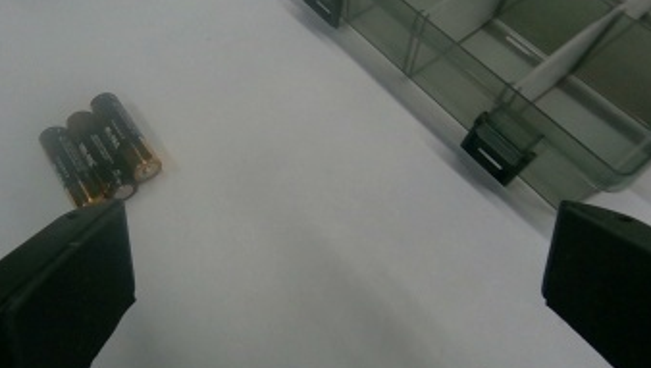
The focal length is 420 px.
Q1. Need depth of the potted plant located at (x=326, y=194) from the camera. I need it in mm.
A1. I don't see a potted plant.

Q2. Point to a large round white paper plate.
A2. I don't see a large round white paper plate.

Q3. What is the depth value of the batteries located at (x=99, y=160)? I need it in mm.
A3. Roughly 182 millimetres.

